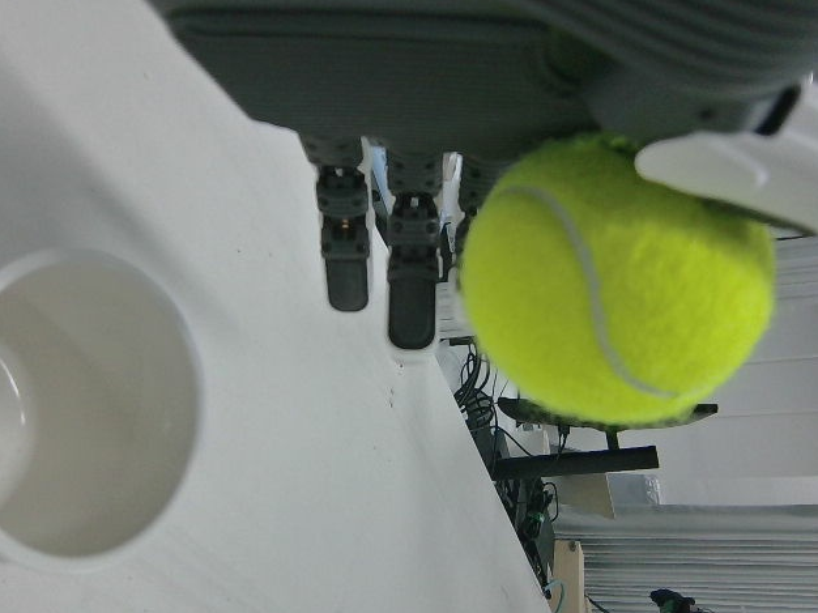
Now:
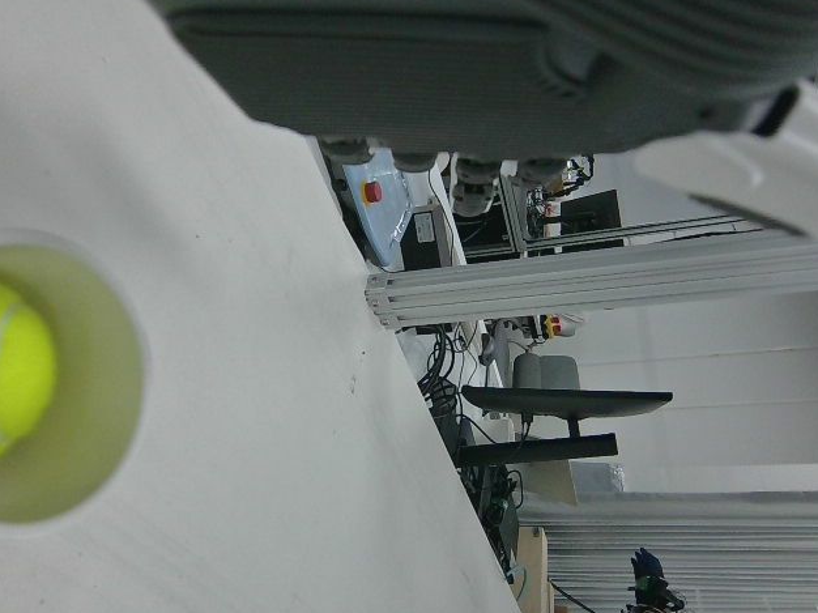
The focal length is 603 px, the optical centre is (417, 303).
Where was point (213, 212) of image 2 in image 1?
[255, 227]
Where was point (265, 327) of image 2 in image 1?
[307, 342]
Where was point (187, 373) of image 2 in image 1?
[232, 390]
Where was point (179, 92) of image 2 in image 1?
hidden
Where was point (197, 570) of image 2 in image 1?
[244, 591]
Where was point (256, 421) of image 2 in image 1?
[299, 437]
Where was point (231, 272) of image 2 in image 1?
[273, 287]
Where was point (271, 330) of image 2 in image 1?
[312, 344]
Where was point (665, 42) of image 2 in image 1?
on the gripper
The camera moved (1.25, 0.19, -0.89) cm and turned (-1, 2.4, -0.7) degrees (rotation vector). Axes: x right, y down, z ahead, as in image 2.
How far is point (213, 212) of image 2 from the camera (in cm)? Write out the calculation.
Same point in image 1: (255, 227)
Lens distortion: small
Without the rotation = (255, 227) rotated by (1, -2.4, 0.7) degrees = (228, 213)
Disparity in x = 228 - 213 = 15 px
Pixels from centre = 228 - 417 = -189 px
Depth = (focal length * move right - pixels from centre * move ahead) / disparity = (603 * 1.25 - (-189) * (-0.89)) / 15 = (753.75 - 168.21) / 15 = 585.54 / 15 = 39.0 cm
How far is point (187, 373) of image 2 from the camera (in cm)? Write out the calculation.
Same point in image 1: (232, 390)
Lens distortion: small
Without the rotation = (232, 390) rotated by (1, -2.4, 0.7) degrees = (203, 378)
Disparity in x = 203 - 187 = 16 px
Pixels from centre = 203 - 417 = -214 px
Depth = (focal length * move right - pixels from centre * move ahead) / disparity = (603 * 1.25 - (-214) * (-0.89)) / 16 = (753.75 - 190.46) / 16 = 563.29 / 16 = 35.2 cm
